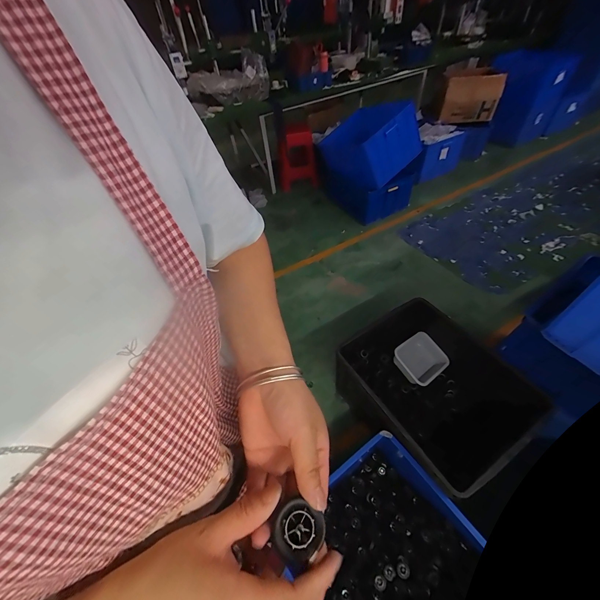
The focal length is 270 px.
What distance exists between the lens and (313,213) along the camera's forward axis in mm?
2299

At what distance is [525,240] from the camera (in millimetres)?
1709

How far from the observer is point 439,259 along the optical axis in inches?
69.05

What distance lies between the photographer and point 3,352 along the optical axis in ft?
0.349

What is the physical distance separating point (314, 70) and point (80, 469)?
8.672ft

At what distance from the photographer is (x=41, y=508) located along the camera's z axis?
0.112 metres

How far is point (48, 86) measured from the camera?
0.118 metres

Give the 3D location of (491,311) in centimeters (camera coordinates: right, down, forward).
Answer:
(102.3, 6.0, 144.9)

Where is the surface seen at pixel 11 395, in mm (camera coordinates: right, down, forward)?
(-113, 37, 106)

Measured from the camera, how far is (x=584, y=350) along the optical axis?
70.7cm

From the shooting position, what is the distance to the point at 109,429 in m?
0.126

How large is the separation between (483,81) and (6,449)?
9.731 ft

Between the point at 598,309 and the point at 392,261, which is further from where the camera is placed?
the point at 392,261

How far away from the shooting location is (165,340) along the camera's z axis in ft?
0.464

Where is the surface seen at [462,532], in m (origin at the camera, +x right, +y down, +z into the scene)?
(0.461, 0.661, 0.772)

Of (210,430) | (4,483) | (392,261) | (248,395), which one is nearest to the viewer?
(4,483)

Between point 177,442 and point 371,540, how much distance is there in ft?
3.283

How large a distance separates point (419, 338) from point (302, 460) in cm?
111.7

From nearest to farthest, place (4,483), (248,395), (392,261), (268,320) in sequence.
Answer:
(4,483) < (248,395) < (268,320) < (392,261)

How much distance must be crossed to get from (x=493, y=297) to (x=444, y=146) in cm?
137.6

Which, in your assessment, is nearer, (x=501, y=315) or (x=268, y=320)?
(x=268, y=320)

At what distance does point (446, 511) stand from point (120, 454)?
3.282 ft

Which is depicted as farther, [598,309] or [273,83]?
[273,83]
